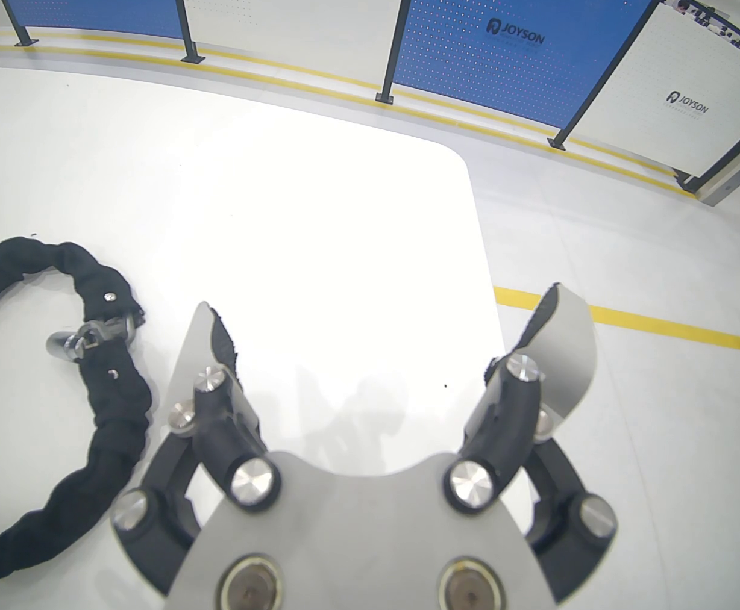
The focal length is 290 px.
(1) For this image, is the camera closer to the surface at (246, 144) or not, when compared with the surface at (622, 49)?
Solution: Yes.
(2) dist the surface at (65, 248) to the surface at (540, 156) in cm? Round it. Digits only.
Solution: 282
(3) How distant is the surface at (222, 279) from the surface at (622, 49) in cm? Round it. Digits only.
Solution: 296
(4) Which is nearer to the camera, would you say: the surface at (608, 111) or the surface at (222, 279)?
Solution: surface at (222, 279)
